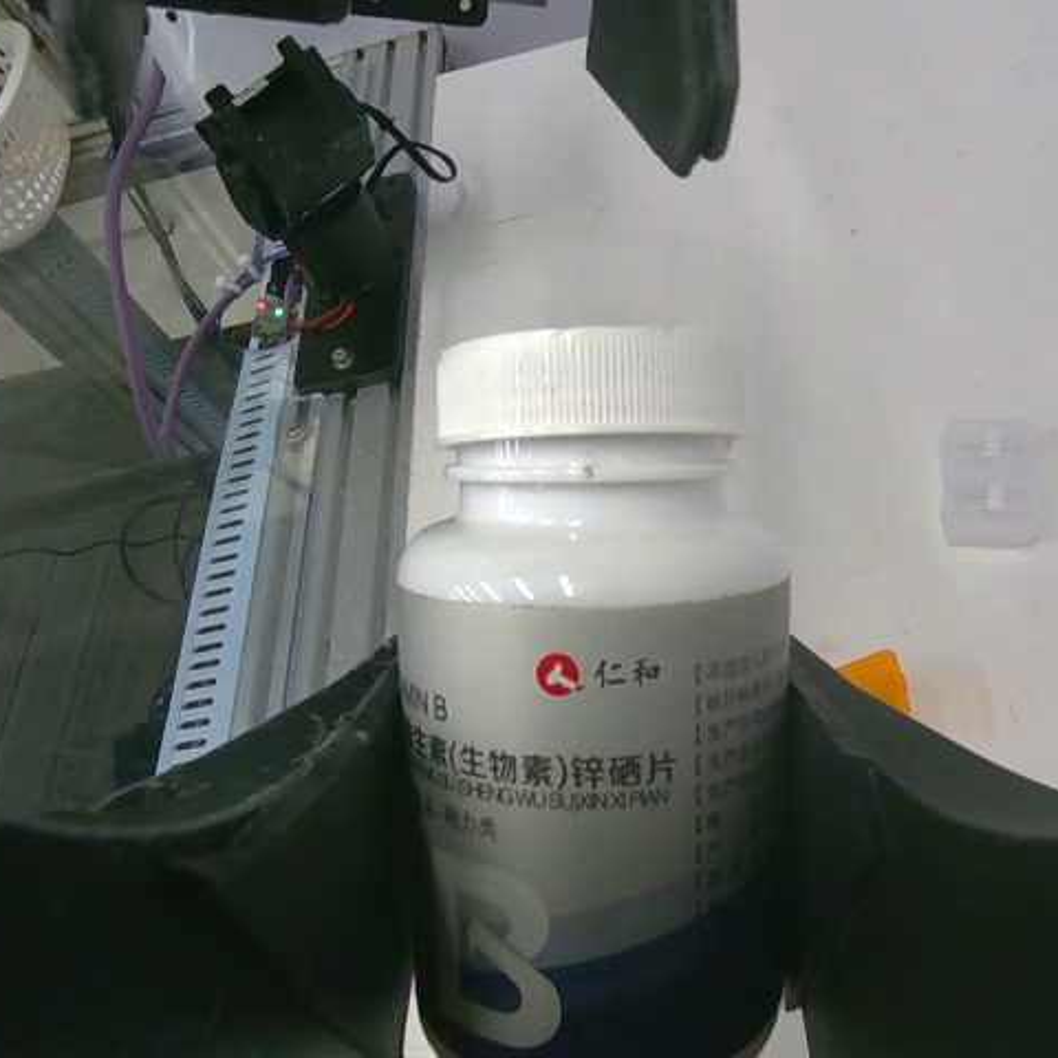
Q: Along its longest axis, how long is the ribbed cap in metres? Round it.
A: 0.04 m
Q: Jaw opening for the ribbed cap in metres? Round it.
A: 0.01 m
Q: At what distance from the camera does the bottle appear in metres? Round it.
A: 0.09 m
